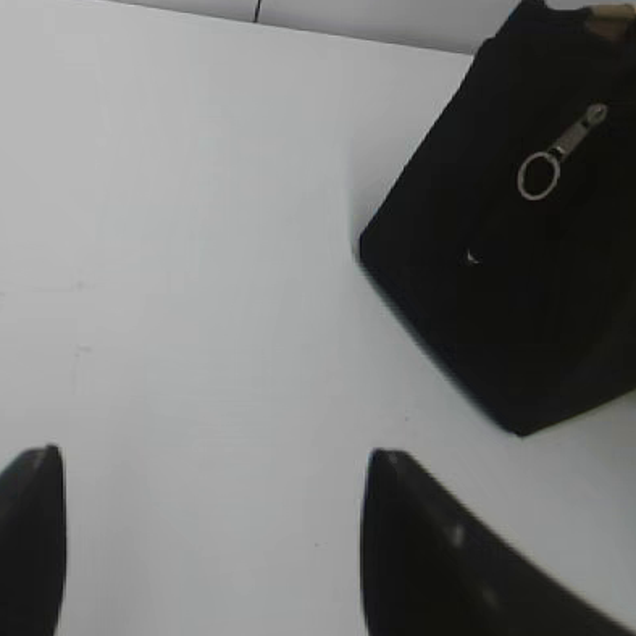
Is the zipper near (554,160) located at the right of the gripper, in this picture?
Yes
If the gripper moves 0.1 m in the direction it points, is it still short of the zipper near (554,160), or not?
Yes
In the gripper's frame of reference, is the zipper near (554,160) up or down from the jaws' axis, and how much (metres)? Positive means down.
-0.009
